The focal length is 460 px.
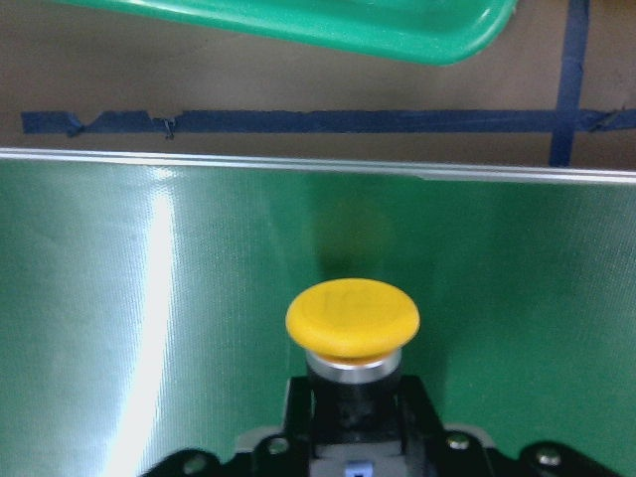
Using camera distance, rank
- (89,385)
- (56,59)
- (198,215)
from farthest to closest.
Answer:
(56,59), (89,385), (198,215)

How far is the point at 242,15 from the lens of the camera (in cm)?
17.3

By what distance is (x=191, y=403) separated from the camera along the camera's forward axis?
0.585 ft

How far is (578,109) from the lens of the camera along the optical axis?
0.207 metres

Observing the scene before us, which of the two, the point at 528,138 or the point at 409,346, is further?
the point at 528,138

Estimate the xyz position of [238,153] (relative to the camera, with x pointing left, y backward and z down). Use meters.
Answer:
(0.038, -0.216, -0.040)

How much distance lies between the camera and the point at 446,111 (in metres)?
0.209

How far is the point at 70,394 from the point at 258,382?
0.074 m

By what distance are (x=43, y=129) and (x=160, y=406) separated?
13.8 cm

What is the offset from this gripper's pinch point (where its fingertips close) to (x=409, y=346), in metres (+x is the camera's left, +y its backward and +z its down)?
(-0.021, -0.008, -0.018)

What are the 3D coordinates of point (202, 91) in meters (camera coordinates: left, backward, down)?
(0.053, -0.208, -0.066)

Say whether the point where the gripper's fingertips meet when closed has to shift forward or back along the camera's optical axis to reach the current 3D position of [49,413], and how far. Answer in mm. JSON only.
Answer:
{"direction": "forward", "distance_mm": 21}

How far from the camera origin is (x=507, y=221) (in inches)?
5.98

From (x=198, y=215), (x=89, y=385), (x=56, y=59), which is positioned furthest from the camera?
(x=56, y=59)

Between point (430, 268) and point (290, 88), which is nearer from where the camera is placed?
point (430, 268)

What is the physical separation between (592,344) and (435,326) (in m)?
0.057

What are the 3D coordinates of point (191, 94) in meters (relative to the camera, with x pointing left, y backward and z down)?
(0.058, -0.208, -0.065)

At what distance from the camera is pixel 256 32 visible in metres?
0.176

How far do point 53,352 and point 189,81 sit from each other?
0.409 feet

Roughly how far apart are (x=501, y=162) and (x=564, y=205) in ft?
0.231

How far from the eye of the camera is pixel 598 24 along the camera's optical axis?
0.642 ft

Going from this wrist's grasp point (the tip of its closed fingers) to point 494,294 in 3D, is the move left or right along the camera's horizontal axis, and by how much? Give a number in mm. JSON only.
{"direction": "right", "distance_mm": 49}

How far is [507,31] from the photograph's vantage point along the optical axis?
0.648 ft

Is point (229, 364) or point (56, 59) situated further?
point (56, 59)

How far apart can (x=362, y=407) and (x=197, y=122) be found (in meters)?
0.144

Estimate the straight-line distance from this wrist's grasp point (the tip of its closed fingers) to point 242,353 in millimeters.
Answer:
44

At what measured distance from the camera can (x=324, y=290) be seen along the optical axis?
15.3 cm
